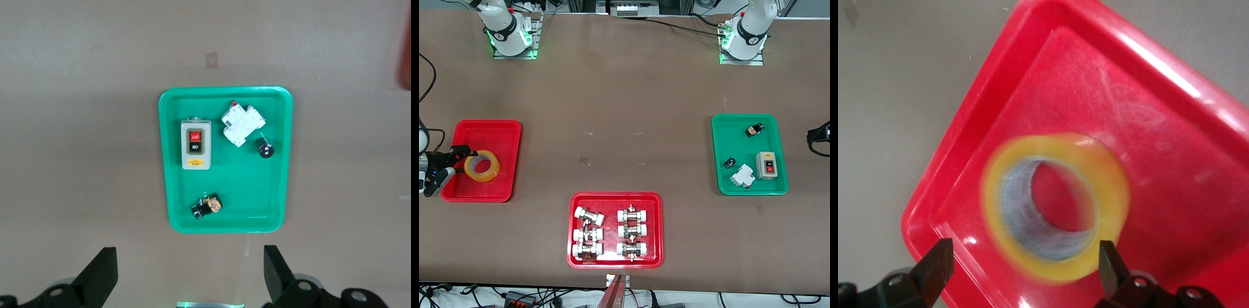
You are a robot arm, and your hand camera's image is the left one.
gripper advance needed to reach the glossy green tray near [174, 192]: 38.6 cm.
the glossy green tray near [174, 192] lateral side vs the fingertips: Left.
